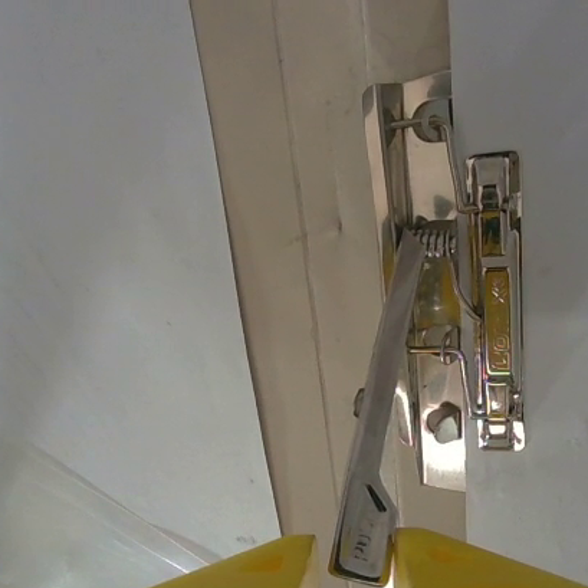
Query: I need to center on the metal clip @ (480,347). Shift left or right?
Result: I'm going with right.
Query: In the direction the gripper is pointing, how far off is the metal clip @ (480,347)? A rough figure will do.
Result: Roughly 5 centimetres.
